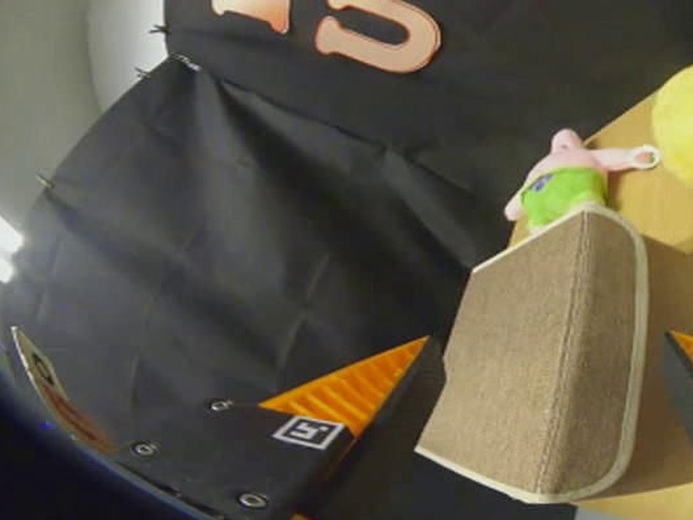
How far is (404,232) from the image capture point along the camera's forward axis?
94.6 centimetres

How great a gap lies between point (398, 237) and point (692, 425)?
0.888 m

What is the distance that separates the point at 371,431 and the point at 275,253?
80.0 centimetres

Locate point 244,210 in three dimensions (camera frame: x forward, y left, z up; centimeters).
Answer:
(87.2, 25.6, 10.7)

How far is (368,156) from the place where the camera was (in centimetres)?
92.5

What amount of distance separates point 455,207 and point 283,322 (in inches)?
21.06

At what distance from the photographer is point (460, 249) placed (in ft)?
3.014

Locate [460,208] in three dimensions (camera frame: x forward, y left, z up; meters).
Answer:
(0.899, -0.302, 0.136)

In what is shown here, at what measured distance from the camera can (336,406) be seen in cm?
10.9

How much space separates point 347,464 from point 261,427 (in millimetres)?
25

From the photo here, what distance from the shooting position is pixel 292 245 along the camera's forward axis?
883mm

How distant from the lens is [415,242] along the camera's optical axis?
944 millimetres

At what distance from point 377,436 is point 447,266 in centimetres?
88.9

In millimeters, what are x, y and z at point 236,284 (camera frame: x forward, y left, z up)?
(893, 278, -68)

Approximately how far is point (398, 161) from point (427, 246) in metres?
0.243

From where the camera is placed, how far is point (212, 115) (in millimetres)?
888

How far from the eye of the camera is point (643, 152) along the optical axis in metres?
0.283

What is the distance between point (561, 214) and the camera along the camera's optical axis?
1.215 ft
